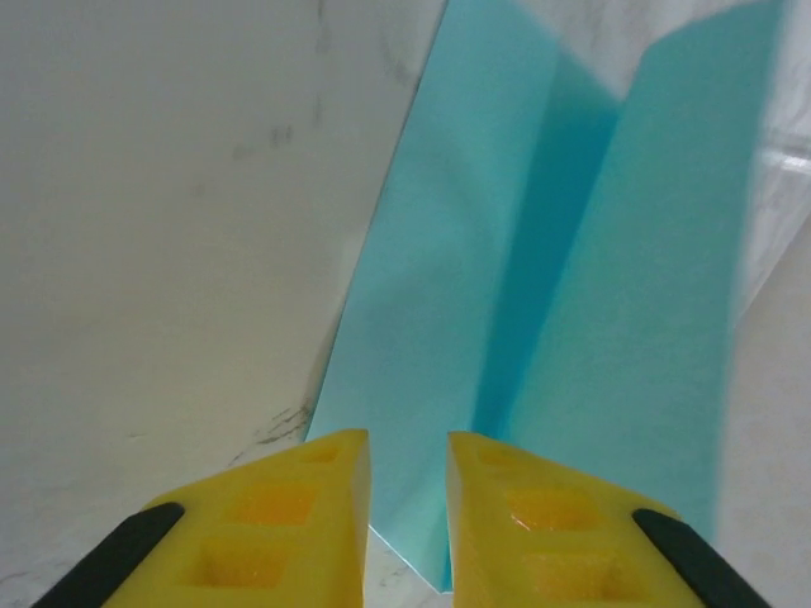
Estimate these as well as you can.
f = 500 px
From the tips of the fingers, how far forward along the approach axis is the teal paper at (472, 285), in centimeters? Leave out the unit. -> 4.6
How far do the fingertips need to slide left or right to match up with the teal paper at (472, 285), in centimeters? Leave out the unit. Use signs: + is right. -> 1.6
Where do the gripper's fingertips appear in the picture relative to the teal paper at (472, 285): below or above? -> below
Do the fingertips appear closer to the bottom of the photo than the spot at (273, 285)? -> yes
